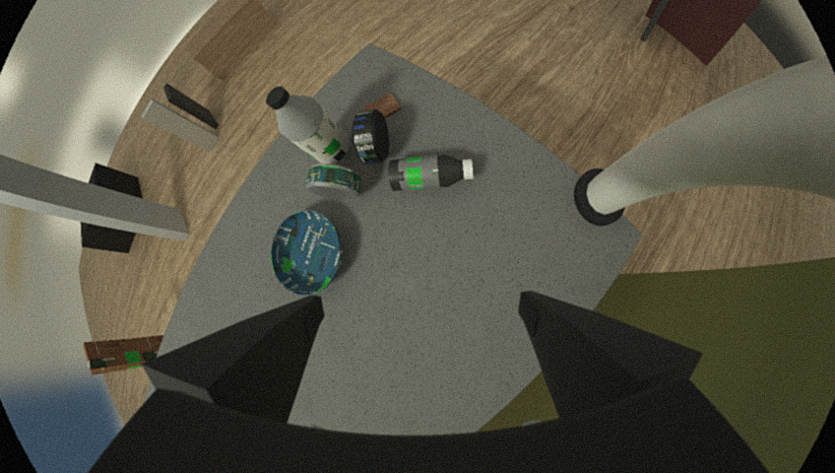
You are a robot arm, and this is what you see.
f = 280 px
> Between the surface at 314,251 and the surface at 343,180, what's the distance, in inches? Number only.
6
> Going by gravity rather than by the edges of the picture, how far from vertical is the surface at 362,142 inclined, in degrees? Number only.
51
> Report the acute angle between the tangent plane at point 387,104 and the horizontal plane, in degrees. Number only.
0
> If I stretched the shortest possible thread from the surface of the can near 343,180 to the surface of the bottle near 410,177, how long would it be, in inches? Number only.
2
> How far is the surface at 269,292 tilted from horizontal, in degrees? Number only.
0
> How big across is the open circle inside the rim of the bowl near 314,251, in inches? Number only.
5
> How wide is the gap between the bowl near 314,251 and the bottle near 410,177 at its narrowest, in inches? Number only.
4
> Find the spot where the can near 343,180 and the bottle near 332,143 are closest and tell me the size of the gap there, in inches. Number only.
1
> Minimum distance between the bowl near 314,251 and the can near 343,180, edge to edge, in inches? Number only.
1
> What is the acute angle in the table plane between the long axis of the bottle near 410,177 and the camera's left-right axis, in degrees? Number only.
1
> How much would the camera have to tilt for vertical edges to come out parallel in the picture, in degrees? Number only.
77
